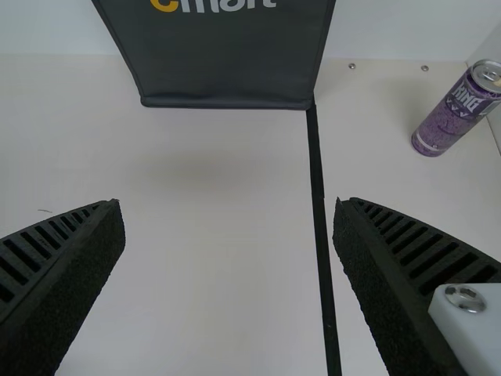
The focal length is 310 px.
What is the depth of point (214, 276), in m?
0.418
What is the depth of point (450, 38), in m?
0.552
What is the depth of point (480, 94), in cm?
37.1
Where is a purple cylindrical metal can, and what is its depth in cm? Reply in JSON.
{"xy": [473, 97], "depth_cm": 37.8}
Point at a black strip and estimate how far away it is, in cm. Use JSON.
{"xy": [333, 356], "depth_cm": 37.9}
